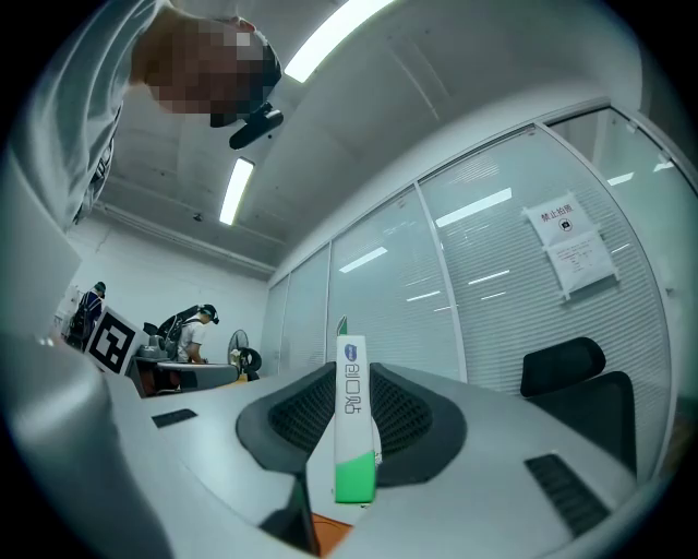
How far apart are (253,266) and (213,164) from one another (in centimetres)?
232.2

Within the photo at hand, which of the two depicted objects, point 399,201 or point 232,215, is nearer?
point 399,201

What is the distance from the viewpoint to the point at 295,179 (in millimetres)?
2759

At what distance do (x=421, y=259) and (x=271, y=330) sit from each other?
9.825ft

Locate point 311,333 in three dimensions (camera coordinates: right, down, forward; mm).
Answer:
(-460, 645, 1872)

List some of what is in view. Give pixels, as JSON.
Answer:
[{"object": "package", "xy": [352, 435]}]

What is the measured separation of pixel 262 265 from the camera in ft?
11.497

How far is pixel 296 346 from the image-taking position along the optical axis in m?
2.057

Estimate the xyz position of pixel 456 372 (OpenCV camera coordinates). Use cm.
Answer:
(57.8, 51.0, 73.4)

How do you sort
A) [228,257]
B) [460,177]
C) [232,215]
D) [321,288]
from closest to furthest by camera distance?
[460,177], [321,288], [232,215], [228,257]

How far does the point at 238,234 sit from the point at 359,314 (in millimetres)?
3995

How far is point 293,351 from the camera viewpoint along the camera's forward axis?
2074 mm

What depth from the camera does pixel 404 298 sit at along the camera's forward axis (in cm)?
113.2

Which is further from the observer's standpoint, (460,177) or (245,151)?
(245,151)

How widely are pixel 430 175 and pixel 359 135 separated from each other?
1.636 metres

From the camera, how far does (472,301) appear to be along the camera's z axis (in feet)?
2.601

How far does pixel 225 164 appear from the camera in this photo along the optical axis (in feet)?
7.492

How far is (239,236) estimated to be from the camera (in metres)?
3.685
